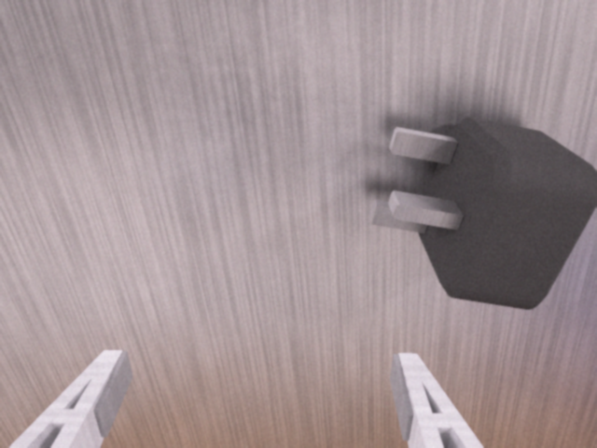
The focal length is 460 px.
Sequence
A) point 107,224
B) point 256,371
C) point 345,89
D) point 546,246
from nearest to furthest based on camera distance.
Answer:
1. point 546,246
2. point 345,89
3. point 107,224
4. point 256,371

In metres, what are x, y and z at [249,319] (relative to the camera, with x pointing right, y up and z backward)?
(-0.018, -0.035, -0.167)

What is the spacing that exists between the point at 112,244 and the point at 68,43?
6.2 cm

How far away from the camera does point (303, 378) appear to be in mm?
181

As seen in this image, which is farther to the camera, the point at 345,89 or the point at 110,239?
the point at 110,239

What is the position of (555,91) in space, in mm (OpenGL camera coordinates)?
(71, 37, -127)

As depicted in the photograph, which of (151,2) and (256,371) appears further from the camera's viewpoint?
(256,371)

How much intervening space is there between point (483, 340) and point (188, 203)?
11.8cm

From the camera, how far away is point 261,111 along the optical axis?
131 millimetres

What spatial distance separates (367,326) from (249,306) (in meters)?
0.044

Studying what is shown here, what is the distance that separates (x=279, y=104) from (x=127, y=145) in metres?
0.047

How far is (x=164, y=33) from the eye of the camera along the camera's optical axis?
121 millimetres

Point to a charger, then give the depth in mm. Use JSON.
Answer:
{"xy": [493, 209], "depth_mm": 101}

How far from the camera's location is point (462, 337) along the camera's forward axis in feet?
0.559

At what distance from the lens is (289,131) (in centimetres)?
13.3

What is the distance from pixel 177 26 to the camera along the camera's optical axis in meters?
0.120

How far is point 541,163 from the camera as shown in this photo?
0.100m

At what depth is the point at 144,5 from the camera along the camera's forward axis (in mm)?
118
